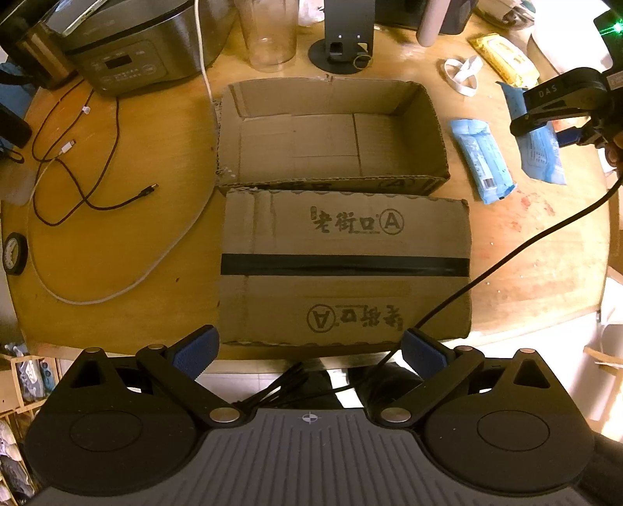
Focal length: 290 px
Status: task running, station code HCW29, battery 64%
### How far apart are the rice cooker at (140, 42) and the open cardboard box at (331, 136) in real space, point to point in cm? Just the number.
26.8

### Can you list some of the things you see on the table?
Cardboard box, cables, blue packets, yellow packet, roll of tape

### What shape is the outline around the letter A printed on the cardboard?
A circle

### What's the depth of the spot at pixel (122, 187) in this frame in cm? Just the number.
32.1

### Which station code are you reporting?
HCW29

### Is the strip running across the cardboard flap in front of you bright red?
No, the strip across the cardboard flap is black.

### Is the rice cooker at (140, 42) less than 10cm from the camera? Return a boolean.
false

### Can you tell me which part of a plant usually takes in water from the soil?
The roots

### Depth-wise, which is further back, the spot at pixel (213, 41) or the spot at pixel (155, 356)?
spot at pixel (213, 41)

